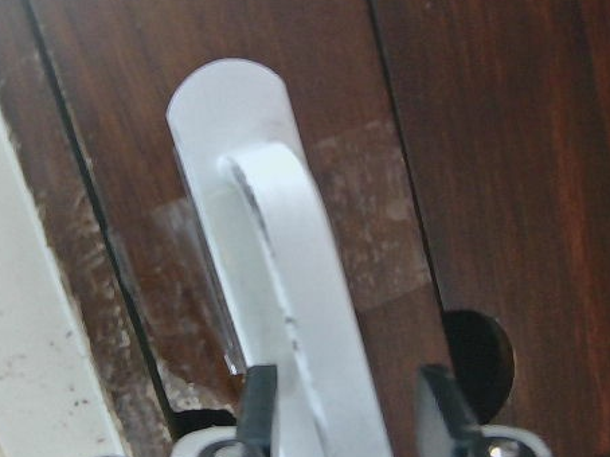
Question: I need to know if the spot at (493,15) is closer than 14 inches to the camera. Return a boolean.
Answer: true

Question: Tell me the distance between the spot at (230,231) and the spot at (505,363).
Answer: 4 inches

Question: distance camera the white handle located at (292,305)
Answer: 5 inches

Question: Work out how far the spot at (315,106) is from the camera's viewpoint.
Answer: 6 inches

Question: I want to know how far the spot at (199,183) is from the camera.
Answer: 6 inches

